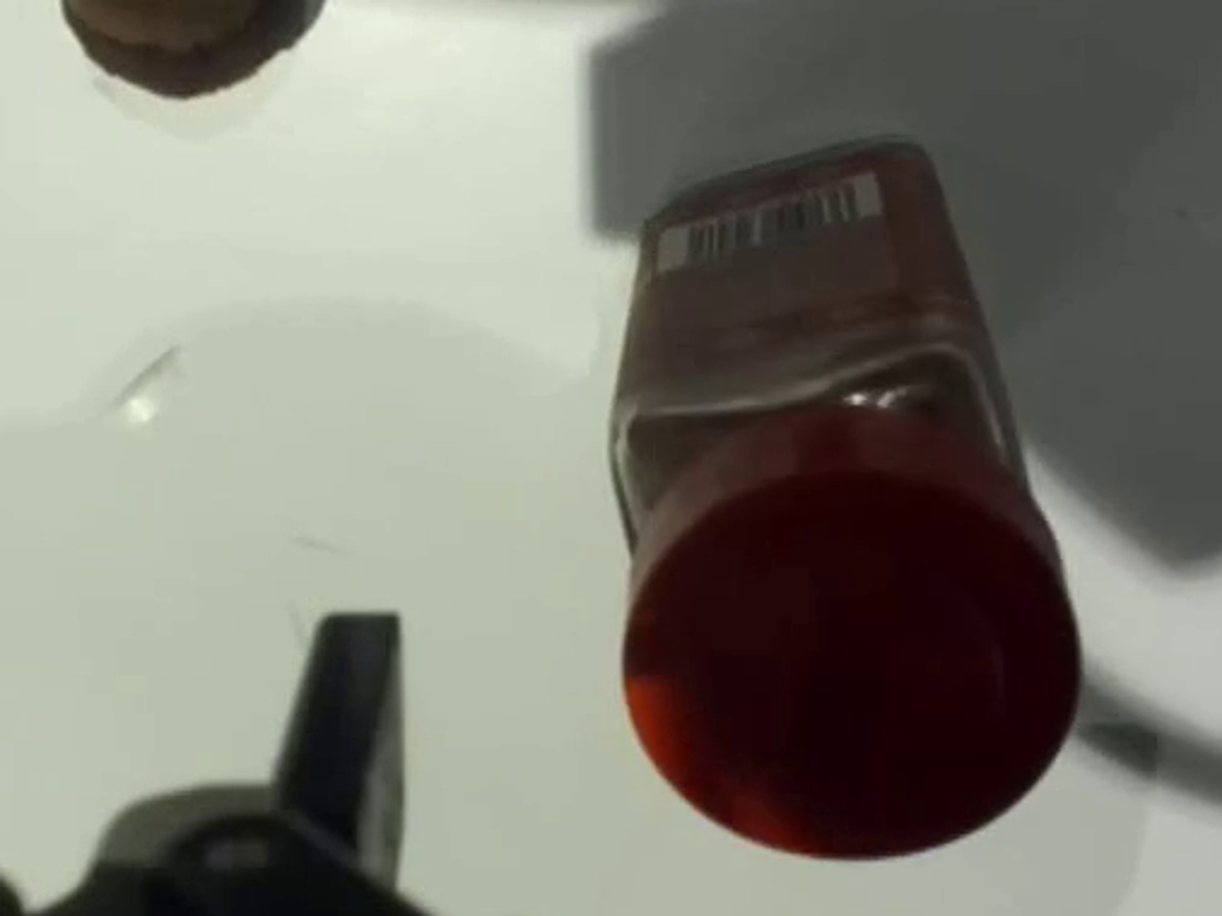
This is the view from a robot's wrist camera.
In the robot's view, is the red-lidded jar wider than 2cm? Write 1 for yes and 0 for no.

1

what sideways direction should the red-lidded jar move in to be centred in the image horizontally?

Left

